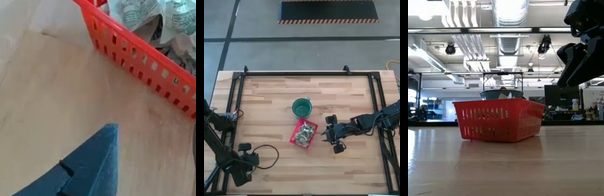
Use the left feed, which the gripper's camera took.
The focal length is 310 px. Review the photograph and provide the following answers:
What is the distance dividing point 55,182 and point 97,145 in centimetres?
2.2

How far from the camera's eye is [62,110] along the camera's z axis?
0.194m

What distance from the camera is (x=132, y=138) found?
0.190 metres

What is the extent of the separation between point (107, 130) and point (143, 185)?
0.305 ft

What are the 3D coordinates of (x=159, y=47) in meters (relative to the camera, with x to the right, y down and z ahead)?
(0.040, -0.033, 0.198)

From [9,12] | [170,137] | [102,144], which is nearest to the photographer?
[102,144]

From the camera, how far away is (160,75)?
0.551ft

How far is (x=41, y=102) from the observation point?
0.642 feet

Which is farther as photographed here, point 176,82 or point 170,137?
point 170,137

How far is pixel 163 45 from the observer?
0.197 m

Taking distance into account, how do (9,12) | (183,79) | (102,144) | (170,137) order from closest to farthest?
(102,144), (183,79), (170,137), (9,12)

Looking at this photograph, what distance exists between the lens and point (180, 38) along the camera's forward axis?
6.78 inches

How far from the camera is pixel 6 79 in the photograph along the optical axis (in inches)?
7.88

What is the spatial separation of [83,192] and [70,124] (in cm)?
12.9

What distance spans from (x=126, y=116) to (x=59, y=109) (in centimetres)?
4.2

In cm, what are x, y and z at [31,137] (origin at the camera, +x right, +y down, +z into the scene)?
(-3.8, 2.3, 18.7)

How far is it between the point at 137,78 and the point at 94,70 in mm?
29

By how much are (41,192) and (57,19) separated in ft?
0.571

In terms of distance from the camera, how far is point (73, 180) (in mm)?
67

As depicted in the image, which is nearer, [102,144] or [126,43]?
[102,144]

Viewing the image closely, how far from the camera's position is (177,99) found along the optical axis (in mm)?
184

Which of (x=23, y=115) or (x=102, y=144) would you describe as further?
(x=23, y=115)

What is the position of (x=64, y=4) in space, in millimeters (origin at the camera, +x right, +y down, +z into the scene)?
(-24, -67, 225)
